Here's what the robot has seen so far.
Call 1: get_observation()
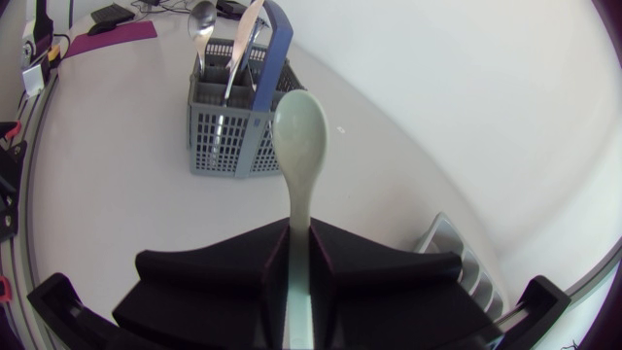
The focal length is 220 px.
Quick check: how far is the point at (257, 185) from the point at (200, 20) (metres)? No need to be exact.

0.25

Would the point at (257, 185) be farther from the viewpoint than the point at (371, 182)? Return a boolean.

False

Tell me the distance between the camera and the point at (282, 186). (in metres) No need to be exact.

0.32

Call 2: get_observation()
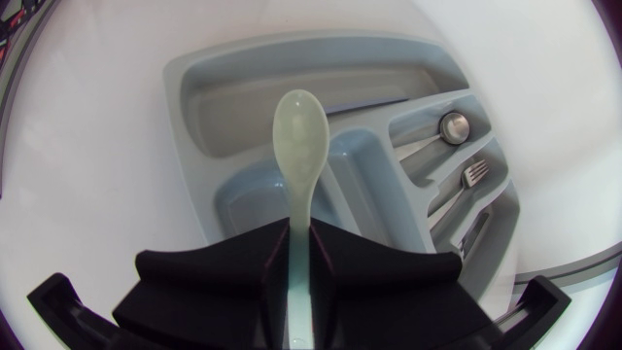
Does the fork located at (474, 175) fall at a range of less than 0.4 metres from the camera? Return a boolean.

True

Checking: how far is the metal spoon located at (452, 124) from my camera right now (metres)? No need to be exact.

0.24

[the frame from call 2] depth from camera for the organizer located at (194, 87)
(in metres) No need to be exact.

0.14

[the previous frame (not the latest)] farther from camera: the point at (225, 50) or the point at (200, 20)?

point at (225, 50)

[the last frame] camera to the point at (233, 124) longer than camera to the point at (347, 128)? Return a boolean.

True

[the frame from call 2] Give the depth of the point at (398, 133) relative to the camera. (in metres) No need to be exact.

0.21

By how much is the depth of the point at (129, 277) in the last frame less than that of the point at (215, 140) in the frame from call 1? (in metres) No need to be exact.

0.15

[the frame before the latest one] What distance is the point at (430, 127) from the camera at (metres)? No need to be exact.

0.59

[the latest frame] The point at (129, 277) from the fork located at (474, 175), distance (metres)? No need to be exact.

0.38

